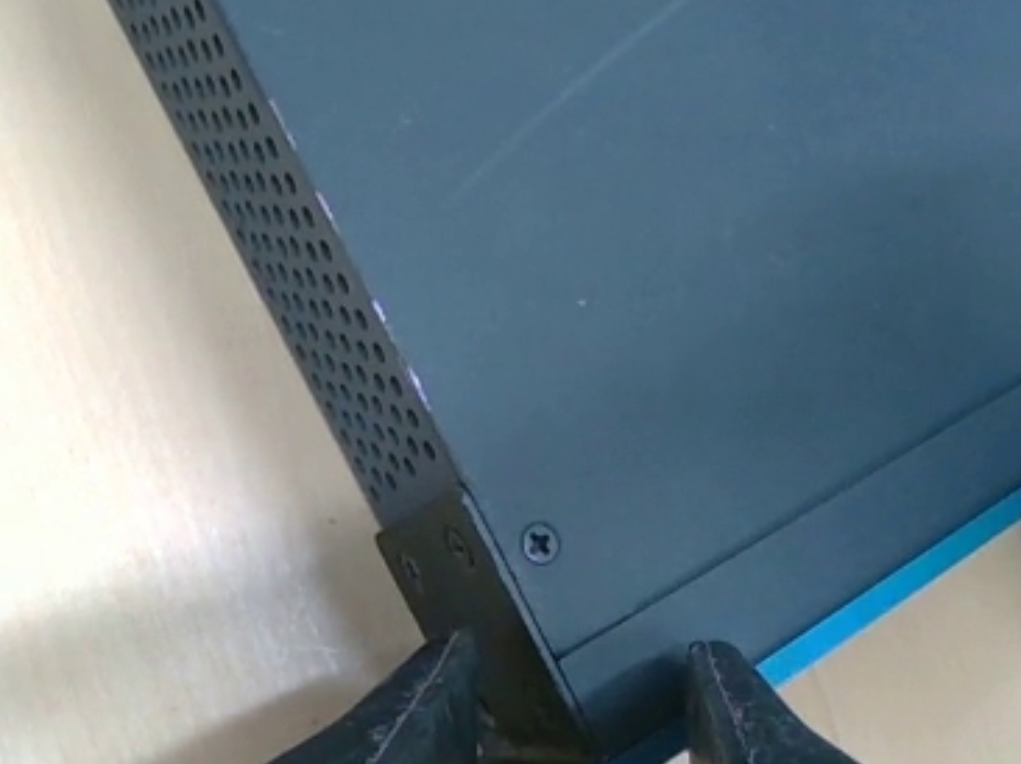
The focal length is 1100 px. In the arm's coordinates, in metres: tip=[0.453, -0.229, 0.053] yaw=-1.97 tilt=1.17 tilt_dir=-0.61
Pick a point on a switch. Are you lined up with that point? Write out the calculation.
Switch: pixel (843, 221)
Going straight down, the gripper lands at: (584, 658)
Error right in the picture: about 0.040 m
Error up in the picture: about 0.070 m
Picture right, in the arm's axes = (cos(yaw), sin(yaw)) = (cos(-1.97), sin(-1.97)) = (-0.389, -0.921)
Picture up, in the arm's axes = (-sin(yaw), cos(yaw)) = (0.921, -0.389)
Move = error right * picture right + error up * picture up = 0.040 * (-0.389, -0.921) + 0.070 * (0.921, -0.389) = (0.049, -0.064) m
Target = tip + move = (0.453, -0.229) + (0.049, -0.064) = (0.502, -0.293) m
Length of the move = sqrt(0.049^2 + (-0.064)^2) = 0.081 m
Lined up (within 0.02 m)? 0.081 >= 0.02, so no
